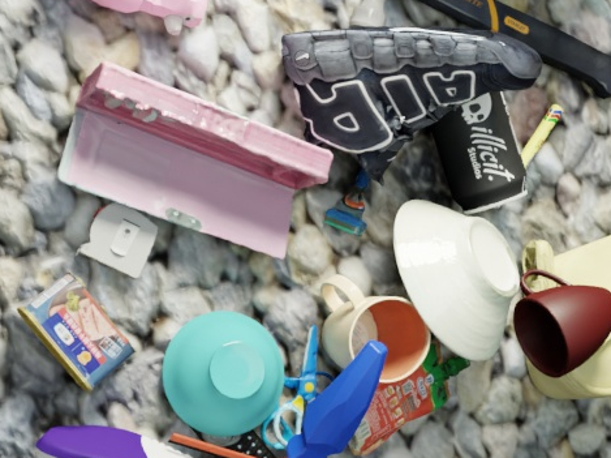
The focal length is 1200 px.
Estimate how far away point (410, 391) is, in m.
1.203
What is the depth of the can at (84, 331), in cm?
109.2
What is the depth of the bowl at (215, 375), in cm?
113.9
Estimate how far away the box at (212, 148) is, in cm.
110.8
